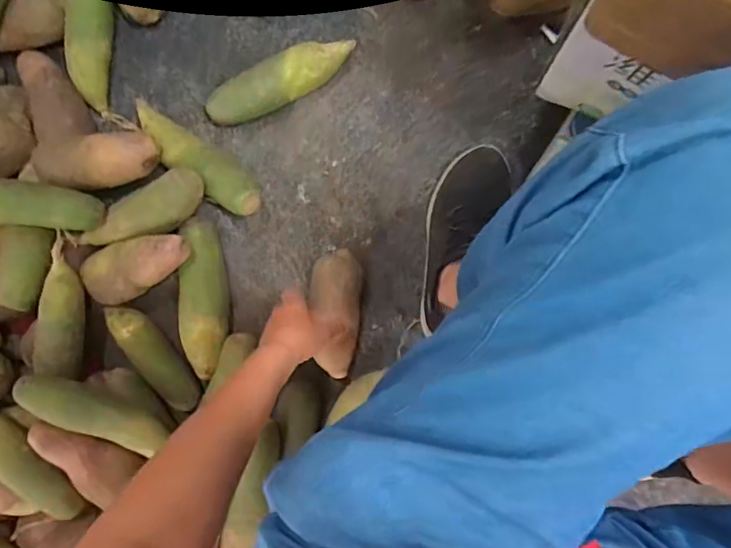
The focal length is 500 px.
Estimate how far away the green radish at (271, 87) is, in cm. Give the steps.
Edge pixels: (208, 117), (355, 41)
Physical size ≈ 21.1 cm
Size in pixels = √((355 - 208)² + (117 - 41)²) = 165 px
Depth = focal length · physical size / size in pixels = 500 · 21.1 / 165 = 63.9 cm
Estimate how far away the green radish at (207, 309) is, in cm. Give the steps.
Edge pixels: (204, 219), (204, 381)
Physical size ≈ 21.7 cm
Size in pixels = 381 - 219 = 162 px
Depth = focal length · physical size / size in pixels = 500 · 21.7 / 162 = 67.0 cm
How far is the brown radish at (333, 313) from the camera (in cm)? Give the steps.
Edge pixels: (341, 248), (333, 378)
Physical size ≈ 16.4 cm
Size in pixels = √((341 - 333)² + (378 - 248)²) = 130 px
Depth = focal length · physical size / size in pixels = 500 · 16.4 / 130 = 63.1 cm
